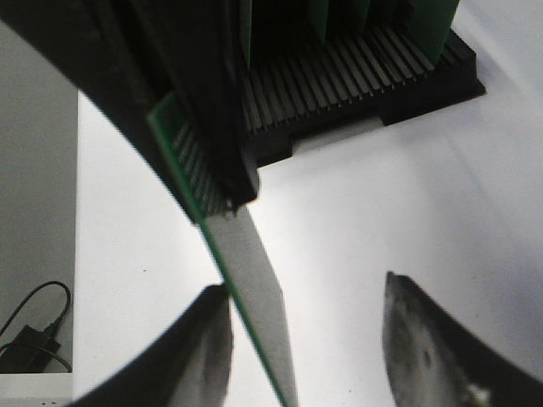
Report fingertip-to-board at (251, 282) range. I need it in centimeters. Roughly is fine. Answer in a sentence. From the end effector fingertips to the board at (251, 282) it is 2 centimeters.
